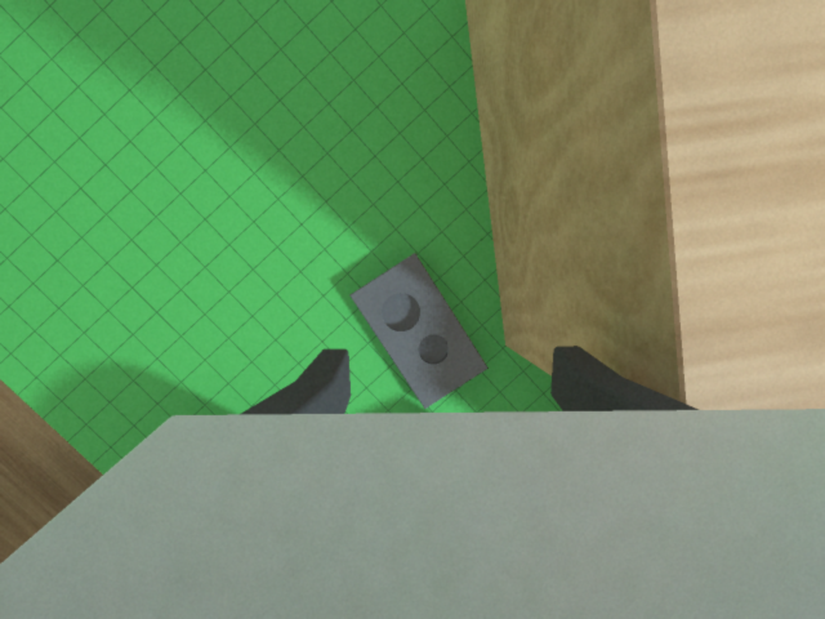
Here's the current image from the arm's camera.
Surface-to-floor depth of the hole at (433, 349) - 5 millimeters
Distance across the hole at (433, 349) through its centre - 17 millimeters
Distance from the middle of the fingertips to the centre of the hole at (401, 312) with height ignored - 14 millimeters
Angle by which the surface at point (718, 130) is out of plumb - 90 degrees
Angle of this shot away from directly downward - 6 degrees
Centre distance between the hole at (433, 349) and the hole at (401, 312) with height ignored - 28 millimeters
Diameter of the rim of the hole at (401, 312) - 22 millimeters
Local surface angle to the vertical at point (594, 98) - 0 degrees
